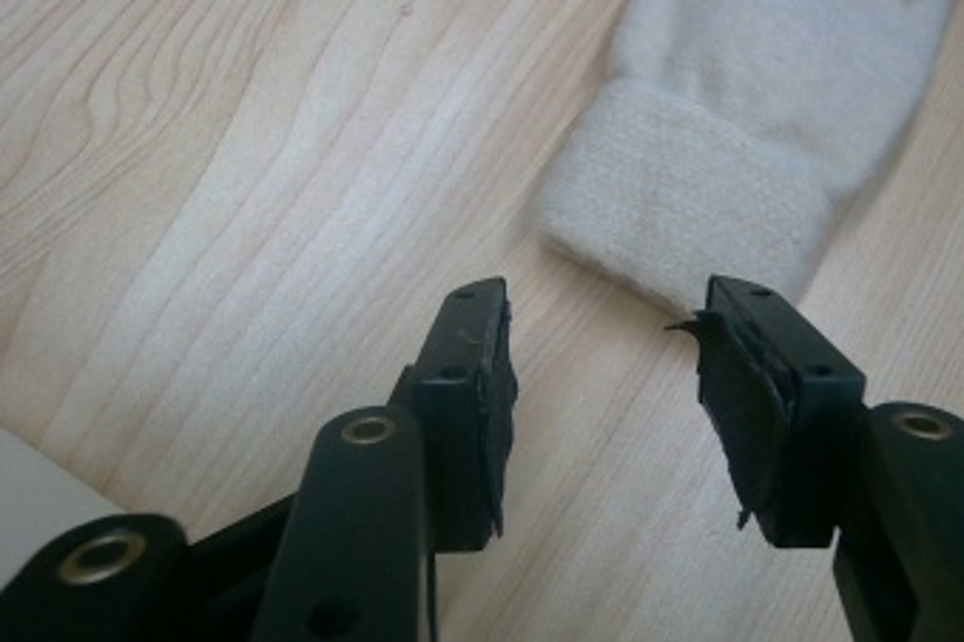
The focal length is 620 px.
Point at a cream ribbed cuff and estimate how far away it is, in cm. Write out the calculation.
Pixel: (695, 214)
Edges: (570, 143), (810, 263)
Apparent size = √((810 - 570)² + (263 - 143)²) = 268 px
Physical size ≈ 7.2 cm
Distance = focal length × physical size / apparent size = 620 × 7.2 / 268 = 16.7 cm
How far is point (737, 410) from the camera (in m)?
0.09
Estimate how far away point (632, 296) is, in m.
0.18
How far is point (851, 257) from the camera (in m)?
0.19
